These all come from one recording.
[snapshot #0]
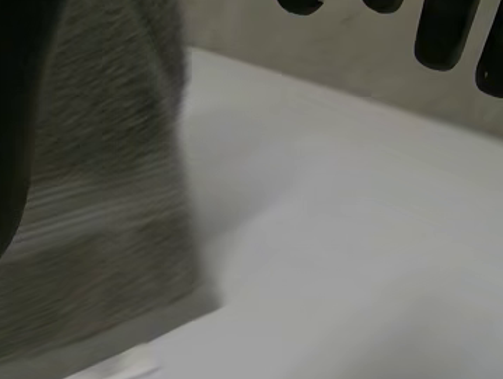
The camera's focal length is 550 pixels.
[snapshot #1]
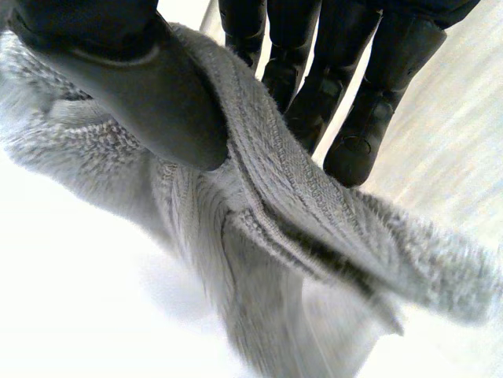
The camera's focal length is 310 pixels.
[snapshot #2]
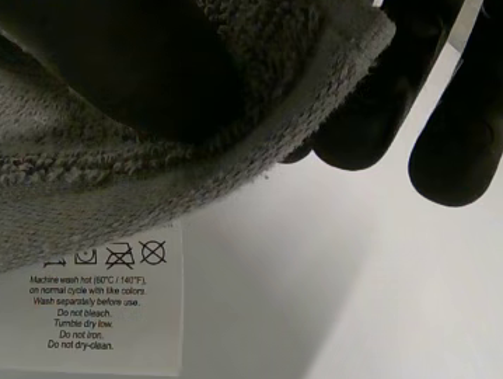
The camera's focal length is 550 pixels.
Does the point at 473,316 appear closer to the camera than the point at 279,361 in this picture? No
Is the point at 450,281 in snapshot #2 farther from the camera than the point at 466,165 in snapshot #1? No
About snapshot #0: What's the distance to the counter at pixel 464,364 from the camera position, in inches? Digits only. 12
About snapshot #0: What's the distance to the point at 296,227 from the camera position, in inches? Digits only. 17
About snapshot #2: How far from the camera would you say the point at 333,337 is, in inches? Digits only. 8
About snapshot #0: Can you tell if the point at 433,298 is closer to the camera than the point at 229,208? Yes
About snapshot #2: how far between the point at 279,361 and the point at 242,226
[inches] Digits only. 2
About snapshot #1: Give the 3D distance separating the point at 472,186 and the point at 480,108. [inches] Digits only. 5
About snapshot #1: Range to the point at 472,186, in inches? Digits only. 19
